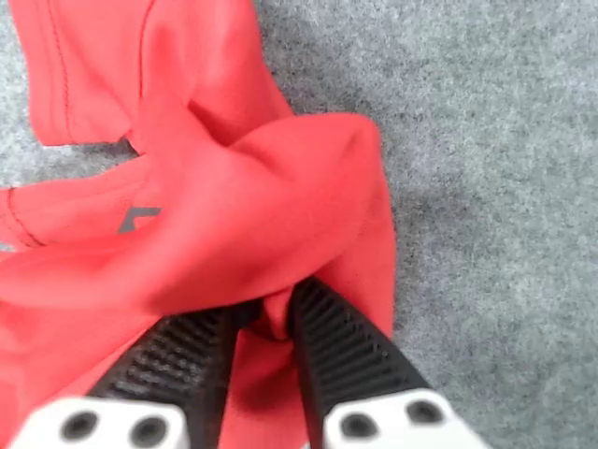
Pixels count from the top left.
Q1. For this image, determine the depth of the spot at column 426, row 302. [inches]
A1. 6.0 in

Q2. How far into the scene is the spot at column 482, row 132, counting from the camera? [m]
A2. 0.151 m

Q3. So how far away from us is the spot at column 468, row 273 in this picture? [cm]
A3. 15.0 cm

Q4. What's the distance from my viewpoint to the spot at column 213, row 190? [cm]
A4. 10.3 cm

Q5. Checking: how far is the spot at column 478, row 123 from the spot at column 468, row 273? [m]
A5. 0.053 m

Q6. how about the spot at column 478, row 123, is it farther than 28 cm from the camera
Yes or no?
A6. no

